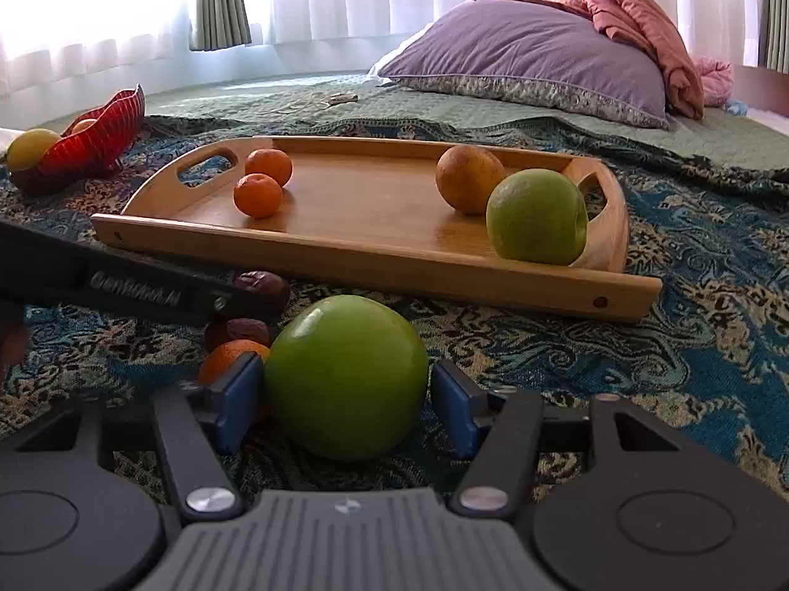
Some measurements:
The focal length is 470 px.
Prompt: Someone directly in front of the camera, looking back at it, wants to face the purple pillow at (524, 52). Should they turn right or left?
Response: Left

Prompt: If the red bowl at (88, 154) swapped spots with whatever lies at the centre of the frame, would the red bowl at (88, 154) head left or right?
Response: Right

Prompt: In a left-right mirrored copy of this photo, which side shows the red bowl at (88, 154), right or left?
Response: Right

